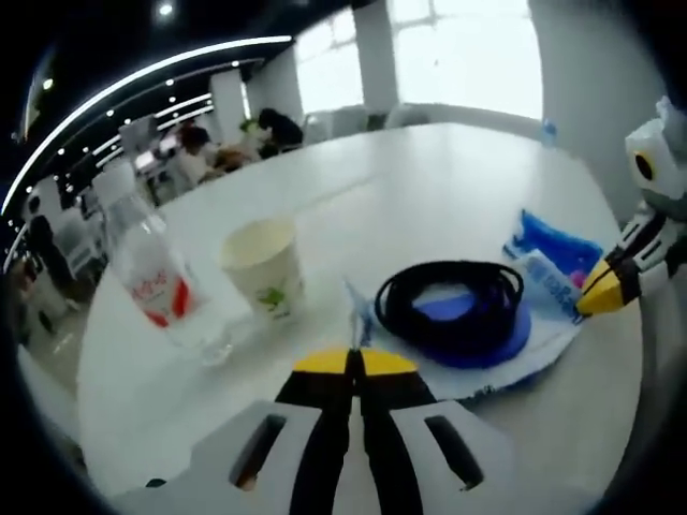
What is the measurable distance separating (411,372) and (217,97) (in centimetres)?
586.2

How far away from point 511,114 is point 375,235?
2.271 metres

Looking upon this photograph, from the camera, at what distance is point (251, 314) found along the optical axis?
7.96 inches

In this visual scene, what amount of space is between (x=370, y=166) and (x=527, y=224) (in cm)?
41.8

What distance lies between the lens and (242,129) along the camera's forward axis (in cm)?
270.7

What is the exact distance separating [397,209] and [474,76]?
7.689 feet

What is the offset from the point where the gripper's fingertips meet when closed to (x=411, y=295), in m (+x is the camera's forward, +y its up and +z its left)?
(0.060, 0.014, -0.052)

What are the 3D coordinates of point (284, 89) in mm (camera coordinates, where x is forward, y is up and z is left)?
(3731, 3391, 1415)

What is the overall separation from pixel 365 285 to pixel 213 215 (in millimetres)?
408

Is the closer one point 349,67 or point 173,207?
point 173,207

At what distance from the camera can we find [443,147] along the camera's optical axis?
28.32 inches

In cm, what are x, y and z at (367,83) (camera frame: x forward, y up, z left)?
(243.1, 224.9, -19.9)

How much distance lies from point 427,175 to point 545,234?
1.029ft

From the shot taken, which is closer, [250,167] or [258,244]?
[258,244]

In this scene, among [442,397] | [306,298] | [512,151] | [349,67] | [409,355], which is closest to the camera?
[442,397]

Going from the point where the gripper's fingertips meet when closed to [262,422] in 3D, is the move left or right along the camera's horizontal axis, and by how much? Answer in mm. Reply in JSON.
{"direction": "left", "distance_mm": 24}

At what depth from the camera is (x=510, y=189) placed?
386mm

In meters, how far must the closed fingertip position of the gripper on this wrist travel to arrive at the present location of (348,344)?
0.049

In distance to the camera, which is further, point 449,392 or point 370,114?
point 370,114

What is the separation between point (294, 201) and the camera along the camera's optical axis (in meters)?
0.421

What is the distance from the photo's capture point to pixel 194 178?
161.1 centimetres

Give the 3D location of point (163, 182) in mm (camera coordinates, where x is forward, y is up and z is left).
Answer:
(2214, 944, 2590)

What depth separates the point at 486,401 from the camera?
4.38 inches

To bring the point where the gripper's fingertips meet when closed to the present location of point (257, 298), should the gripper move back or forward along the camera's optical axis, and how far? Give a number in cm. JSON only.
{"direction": "forward", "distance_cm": 3.6}

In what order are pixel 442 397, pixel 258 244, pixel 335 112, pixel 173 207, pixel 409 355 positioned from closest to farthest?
pixel 442 397 < pixel 409 355 < pixel 258 244 < pixel 173 207 < pixel 335 112

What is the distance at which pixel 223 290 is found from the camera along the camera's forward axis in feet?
0.767

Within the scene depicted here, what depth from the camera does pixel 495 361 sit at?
0.120 m
